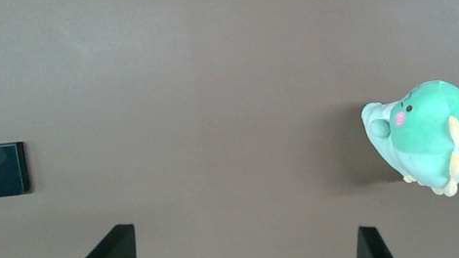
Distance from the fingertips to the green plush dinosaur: 12.3 inches.
